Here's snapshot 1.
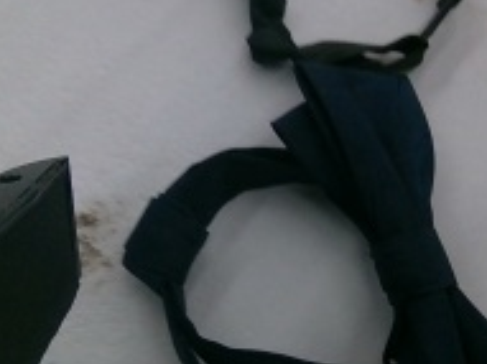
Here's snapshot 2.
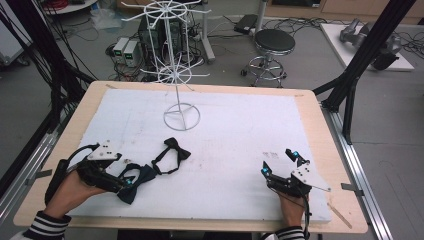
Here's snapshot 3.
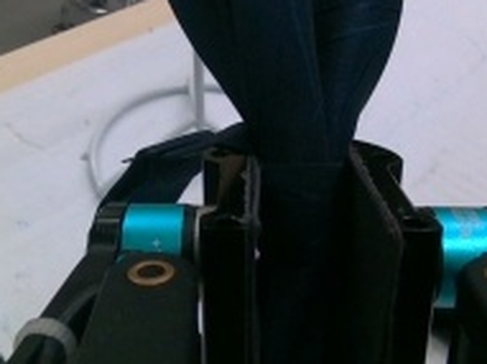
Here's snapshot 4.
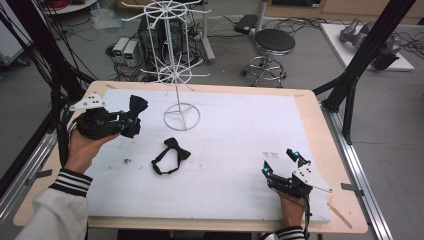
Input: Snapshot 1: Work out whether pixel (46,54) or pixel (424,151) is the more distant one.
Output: Pixel (46,54).
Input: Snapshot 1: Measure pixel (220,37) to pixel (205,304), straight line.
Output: Approximately 4 inches.
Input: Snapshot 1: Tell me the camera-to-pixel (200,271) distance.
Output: Approximately 6 inches.
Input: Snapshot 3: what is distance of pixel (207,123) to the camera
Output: Approximately 15 inches.
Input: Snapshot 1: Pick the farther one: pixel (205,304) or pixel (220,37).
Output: Pixel (220,37).
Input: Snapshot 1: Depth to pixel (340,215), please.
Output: Approximately 7 inches.
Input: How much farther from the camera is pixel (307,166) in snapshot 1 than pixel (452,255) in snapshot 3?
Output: 3 inches.
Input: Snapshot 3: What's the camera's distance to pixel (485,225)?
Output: Approximately 3 inches.
